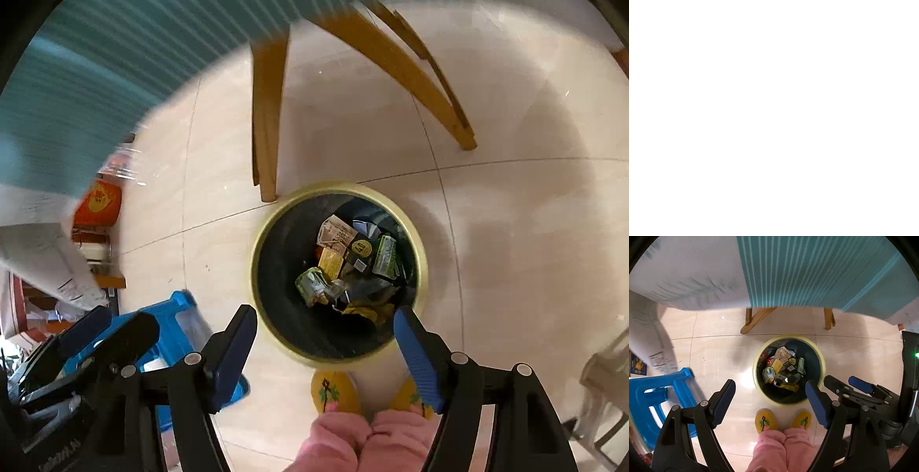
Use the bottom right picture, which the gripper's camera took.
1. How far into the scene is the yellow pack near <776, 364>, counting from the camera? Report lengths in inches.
17.8 in
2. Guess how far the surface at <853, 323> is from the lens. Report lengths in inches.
23.7 in
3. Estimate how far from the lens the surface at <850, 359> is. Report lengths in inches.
22.0 in
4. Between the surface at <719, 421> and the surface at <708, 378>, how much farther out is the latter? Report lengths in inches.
17.4 in
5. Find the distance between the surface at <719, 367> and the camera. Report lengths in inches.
20.7 in
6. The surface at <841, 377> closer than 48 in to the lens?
Yep
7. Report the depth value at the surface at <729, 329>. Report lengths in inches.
22.1 in
